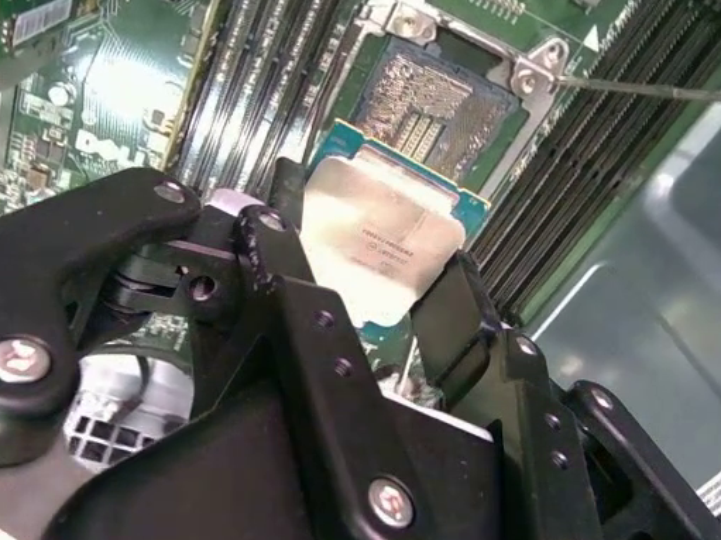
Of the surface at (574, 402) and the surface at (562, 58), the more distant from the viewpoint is the surface at (562, 58).
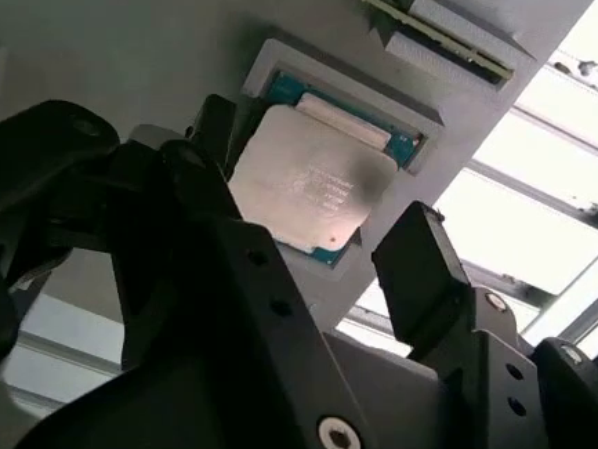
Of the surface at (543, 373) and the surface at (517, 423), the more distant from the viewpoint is the surface at (543, 373).
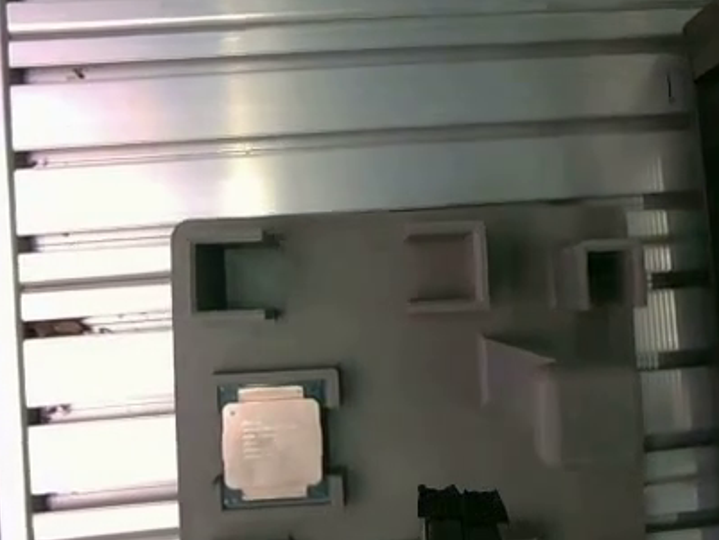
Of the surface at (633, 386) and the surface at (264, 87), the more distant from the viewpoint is the surface at (264, 87).
